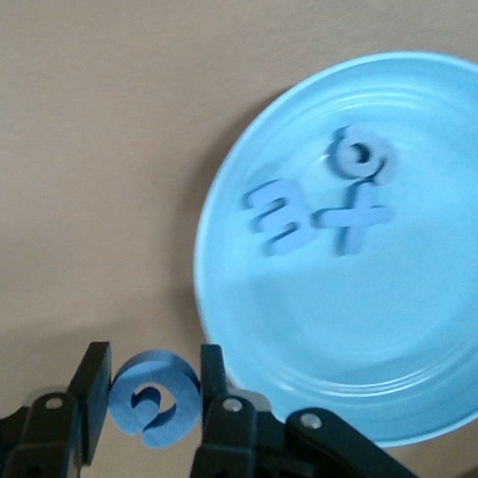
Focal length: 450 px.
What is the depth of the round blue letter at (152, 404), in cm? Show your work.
True size ≈ 3.2 cm
Opposite edges: (133, 435), (182, 358)
Size in the image = sqrt((182 - 133)^2 + (435 - 358)^2) = 91 px
Distance from the camera = focal length * true size / size in the image = 450 * 3.2 / 91 = 15.8 cm
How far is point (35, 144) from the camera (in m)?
0.222
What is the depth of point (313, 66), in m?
0.228
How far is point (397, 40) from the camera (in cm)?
22.9
